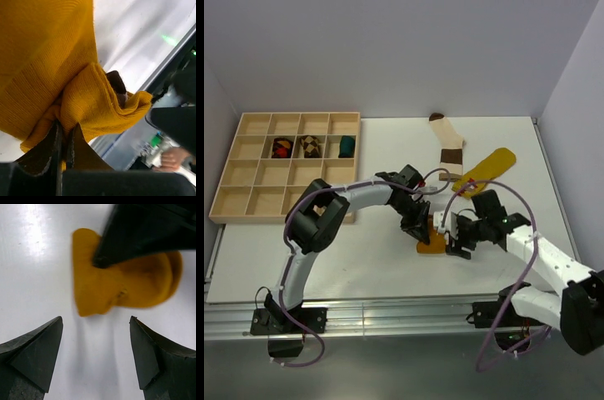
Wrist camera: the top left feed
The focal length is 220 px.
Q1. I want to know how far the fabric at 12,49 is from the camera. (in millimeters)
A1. ~85 millimeters.

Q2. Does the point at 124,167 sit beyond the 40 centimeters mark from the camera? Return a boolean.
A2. True

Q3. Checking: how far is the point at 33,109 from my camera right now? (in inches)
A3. ~4.7 inches.

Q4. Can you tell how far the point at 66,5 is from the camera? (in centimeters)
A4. ~9.3 centimeters.

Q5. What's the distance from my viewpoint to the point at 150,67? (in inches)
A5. ~11.5 inches.

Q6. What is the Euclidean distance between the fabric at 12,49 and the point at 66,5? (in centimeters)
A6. ~3.1 centimeters.

